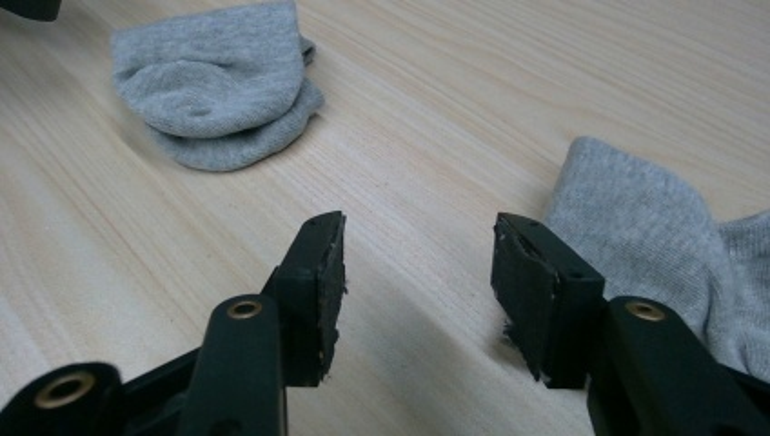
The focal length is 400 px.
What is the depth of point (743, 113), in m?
0.196
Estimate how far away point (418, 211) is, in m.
0.153
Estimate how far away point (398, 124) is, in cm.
17.8
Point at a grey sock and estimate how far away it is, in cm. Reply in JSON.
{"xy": [226, 153], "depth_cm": 15.7}
